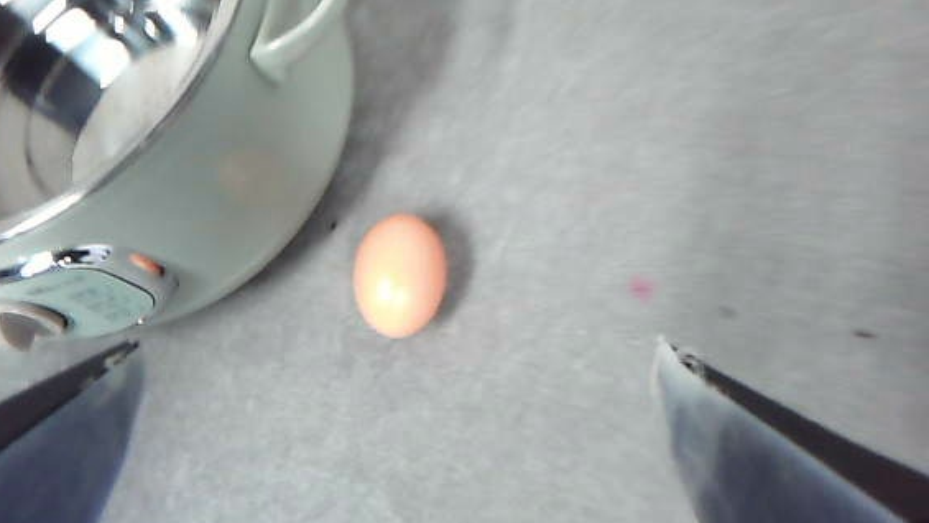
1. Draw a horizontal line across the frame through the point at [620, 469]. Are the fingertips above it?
yes
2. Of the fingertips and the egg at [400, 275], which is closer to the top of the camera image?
the egg at [400, 275]
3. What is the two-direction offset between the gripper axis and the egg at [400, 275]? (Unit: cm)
0.6 cm to the left / 7.1 cm down
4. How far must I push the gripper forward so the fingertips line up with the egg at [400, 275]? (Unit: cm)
18.5 cm
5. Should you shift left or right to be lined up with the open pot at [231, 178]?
left
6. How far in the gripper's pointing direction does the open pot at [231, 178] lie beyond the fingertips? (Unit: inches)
7.2 in
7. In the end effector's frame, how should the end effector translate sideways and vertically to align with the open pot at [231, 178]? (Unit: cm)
7.7 cm to the left / 2.5 cm down
